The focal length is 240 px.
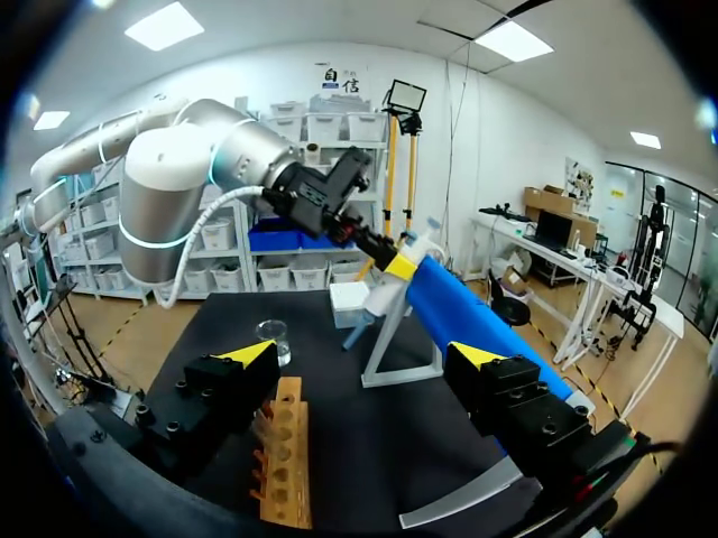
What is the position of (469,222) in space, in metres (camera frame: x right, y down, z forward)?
(1.280, -0.469, 2.626)

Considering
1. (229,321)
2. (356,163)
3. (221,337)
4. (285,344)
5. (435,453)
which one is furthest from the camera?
(229,321)

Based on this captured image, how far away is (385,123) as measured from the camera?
1642 millimetres

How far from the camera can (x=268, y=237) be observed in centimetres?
173.5

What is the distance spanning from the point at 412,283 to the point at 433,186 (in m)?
2.33

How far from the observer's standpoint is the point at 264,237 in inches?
68.07

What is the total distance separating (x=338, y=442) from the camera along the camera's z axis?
0.953 feet

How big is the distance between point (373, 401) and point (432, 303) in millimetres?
240

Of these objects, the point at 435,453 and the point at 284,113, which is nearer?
the point at 435,453

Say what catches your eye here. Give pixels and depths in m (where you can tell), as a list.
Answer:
- matt black tabletop (380, 450): 0.277 m
- colourless clear glass beaker (273, 336)
- pale brown wooden rack (286, 461)

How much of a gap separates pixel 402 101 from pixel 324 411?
176.1 centimetres

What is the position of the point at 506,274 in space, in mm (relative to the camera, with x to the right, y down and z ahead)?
(1305, 115, 1874)

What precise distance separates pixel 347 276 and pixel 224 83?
7.873 feet

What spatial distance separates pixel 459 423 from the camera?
311 mm

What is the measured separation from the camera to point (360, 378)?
0.43m

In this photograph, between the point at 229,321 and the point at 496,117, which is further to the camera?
the point at 496,117

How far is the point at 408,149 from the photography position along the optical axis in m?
2.16

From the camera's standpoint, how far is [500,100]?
210.6 centimetres
